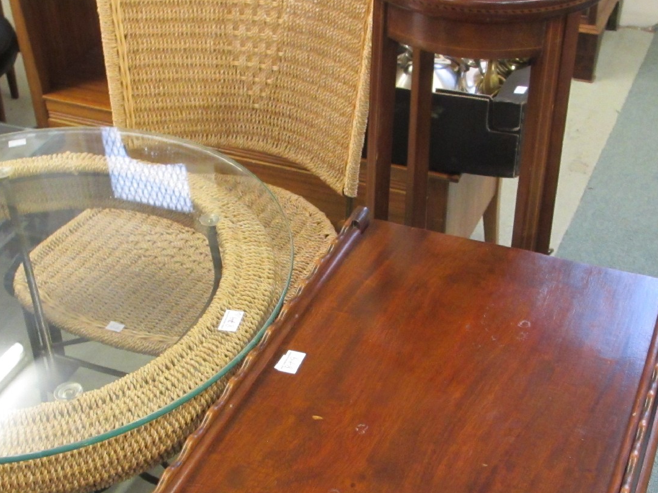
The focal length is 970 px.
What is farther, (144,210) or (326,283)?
(144,210)

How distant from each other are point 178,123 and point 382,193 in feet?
1.87

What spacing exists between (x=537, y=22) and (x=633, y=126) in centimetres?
156

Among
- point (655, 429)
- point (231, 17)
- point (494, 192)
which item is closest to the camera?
point (655, 429)

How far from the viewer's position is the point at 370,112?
5.08ft

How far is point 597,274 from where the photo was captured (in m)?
1.32

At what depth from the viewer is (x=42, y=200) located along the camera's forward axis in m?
1.57

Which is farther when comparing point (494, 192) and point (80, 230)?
point (494, 192)

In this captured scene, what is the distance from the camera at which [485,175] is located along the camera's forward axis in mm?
1857

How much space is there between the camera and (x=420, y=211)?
5.08 feet

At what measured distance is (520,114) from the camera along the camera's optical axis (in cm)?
174

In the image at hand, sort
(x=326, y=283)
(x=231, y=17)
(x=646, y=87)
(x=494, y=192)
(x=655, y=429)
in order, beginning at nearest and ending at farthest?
(x=655, y=429)
(x=326, y=283)
(x=231, y=17)
(x=494, y=192)
(x=646, y=87)

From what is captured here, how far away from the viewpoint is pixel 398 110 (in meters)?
1.97

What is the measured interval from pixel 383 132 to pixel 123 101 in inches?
25.3

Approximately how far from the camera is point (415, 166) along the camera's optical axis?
1.52m

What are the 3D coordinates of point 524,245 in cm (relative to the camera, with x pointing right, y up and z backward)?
(29, 0, -148)

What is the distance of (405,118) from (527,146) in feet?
1.87

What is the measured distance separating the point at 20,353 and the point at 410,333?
1.69 feet

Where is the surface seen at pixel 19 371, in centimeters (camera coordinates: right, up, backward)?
(-40, -16, -122)

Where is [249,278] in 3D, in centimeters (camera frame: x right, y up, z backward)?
(-11, -4, -136)

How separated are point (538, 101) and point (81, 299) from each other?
0.70 metres

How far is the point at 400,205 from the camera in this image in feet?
6.78
